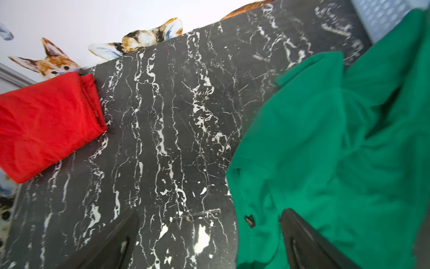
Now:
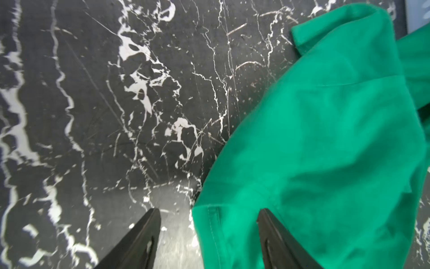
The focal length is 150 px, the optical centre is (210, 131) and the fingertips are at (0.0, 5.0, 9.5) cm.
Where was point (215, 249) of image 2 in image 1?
[238, 194]
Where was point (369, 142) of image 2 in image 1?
[315, 125]
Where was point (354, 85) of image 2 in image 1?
[306, 98]
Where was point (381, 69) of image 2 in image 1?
[326, 86]
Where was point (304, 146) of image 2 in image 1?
[280, 135]
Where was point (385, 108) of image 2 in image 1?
[324, 106]
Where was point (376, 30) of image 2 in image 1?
[329, 65]
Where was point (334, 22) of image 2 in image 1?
[301, 68]
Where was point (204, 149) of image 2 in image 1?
[230, 146]
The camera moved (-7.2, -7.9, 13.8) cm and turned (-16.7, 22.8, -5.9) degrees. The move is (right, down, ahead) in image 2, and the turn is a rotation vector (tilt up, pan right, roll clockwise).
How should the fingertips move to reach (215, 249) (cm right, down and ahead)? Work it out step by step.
Match in image 1: (238, 194)
Lens distortion: small
Without the rotation = (238, 194) rotated by (16.7, -22.8, 5.9) degrees = (173, 146)
Disparity in y = 146 - 249 = -103 px
Pixels from centre = 146 - 131 = 15 px
Depth = (focal length * move down - pixels from centre * move ahead) / disparity = (150 * (-7.9) - 15 * 13.8) / (-103) = (-1185 - 207) / (-103) = -1392 / (-103) = 13.5 cm
Right of the camera: about 0.5 cm
Down from the camera: about 9.9 cm
Offset = (right, down, depth) - fingertips = (0.5, 9.9, 13.5) - (0.0, 5.0, 9.5) = (0.5, 4.9, 4.0) cm
Between the fingers? no
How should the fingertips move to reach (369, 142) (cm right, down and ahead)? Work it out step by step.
Match in image 1: (315, 125)
Lens distortion: small
Without the rotation = (315, 125) rotated by (16.7, -22.8, 5.9) degrees = (247, 91)
Disparity in x = 247 - 369 = -122 px
Pixels from centre = 247 - 210 = 37 px
Depth = (focal length * move right - pixels from centre * move ahead) / disparity = (150 * (-7.2) - 37 * 13.8) / (-122) = (-1080 - 510.6) / (-122) = -1590.6 / (-122) = 13.0 cm
Right of the camera = (x - centre x) * depth / focal length = (369 - 210) * 13.0 / 150 = 13.8 cm
Down from the camera = (y - centre y) * depth / focal length = (142 - 131) * 13.0 / 150 = 1.0 cm
Offset = (right, down, depth) - fingertips = (13.8, 1.0, 13.0) - (0.0, 5.0, 9.5) = (13.8, -4.0, 3.5) cm
Between the fingers? no
